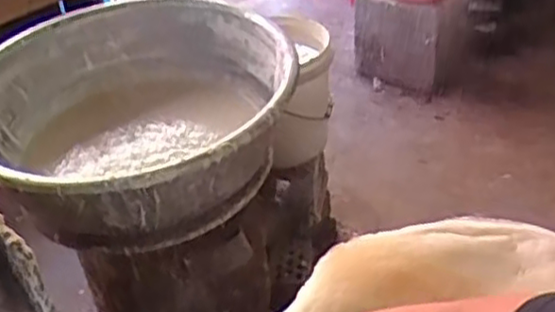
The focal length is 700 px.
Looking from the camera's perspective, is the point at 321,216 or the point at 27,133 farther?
the point at 321,216

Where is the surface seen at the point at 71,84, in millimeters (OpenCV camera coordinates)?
(-424, -147, 1441)

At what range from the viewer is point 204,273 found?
132.8 centimetres

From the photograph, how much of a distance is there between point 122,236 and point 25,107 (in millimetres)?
404

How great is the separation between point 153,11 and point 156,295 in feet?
1.860

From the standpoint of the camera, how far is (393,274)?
660 millimetres

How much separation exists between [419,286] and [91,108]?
1.001 meters

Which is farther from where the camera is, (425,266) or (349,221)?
(349,221)

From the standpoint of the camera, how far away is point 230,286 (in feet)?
4.541

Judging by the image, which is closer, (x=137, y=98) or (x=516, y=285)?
(x=516, y=285)

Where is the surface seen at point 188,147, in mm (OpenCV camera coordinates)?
(-165, -15, 1298)

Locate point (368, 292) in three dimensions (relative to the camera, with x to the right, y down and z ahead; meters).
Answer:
(0.085, 0.127, 0.657)

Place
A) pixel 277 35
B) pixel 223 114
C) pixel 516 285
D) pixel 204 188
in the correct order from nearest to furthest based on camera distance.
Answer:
1. pixel 516 285
2. pixel 204 188
3. pixel 277 35
4. pixel 223 114

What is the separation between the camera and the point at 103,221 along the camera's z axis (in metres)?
1.080

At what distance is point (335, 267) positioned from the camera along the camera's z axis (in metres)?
0.655

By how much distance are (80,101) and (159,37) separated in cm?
21.2

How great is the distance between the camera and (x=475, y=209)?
185.3 centimetres

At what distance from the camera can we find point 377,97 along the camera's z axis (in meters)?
2.124

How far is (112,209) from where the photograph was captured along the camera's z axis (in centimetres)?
104.7

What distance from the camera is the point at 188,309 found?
4.465ft

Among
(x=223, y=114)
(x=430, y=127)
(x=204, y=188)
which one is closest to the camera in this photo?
(x=204, y=188)

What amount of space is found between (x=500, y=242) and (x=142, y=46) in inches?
37.95

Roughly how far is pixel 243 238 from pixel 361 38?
1.321 meters
